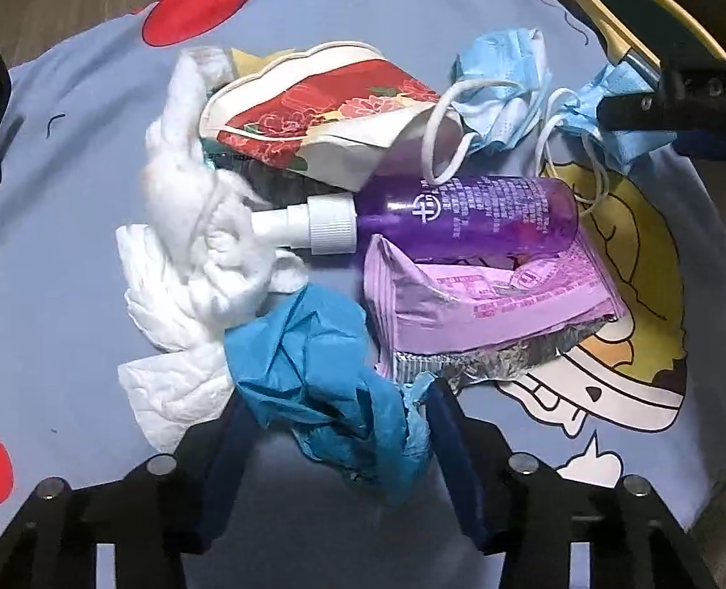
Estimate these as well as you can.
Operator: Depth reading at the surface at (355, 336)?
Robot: Around 114 mm.
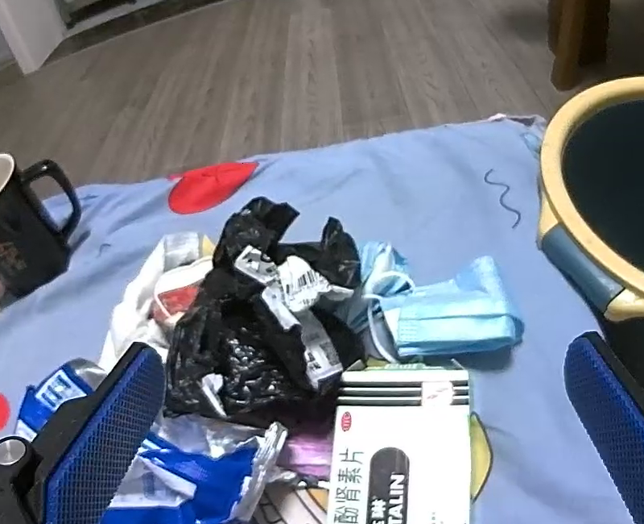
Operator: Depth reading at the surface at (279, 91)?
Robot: Around 992 mm.
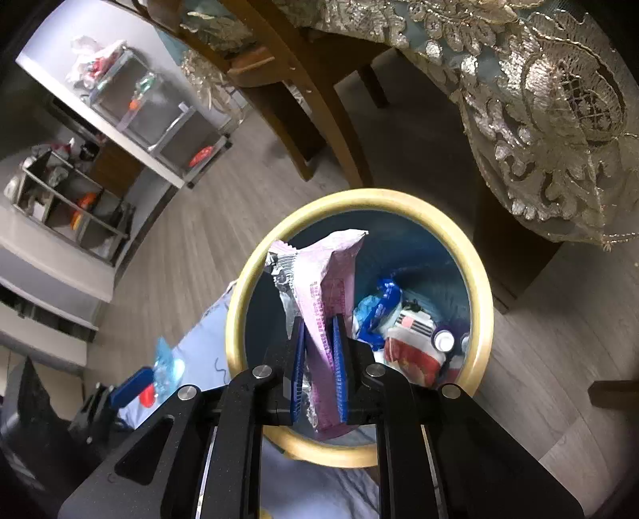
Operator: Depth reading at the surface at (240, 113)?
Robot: Around 605 mm.
